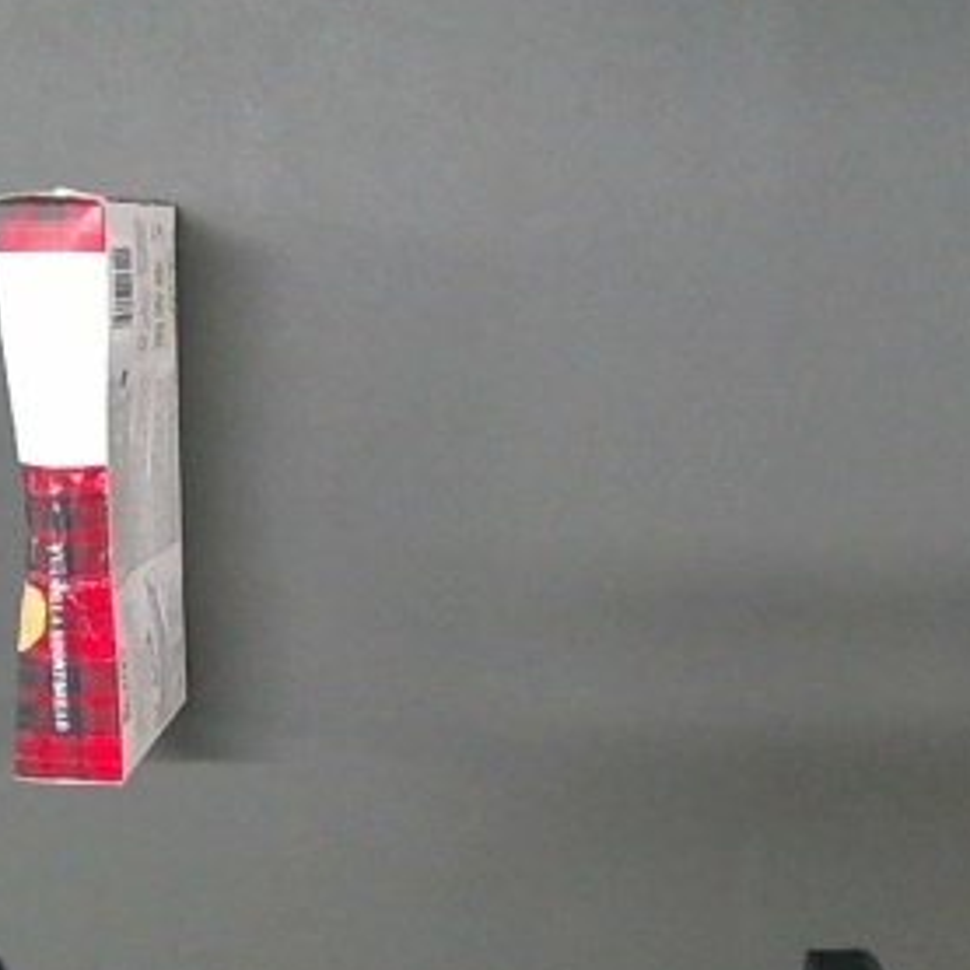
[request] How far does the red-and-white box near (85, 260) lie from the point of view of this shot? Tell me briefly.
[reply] Estimated at 43.5cm.
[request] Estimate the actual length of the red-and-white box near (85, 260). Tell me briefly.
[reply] 20.2cm end to end.
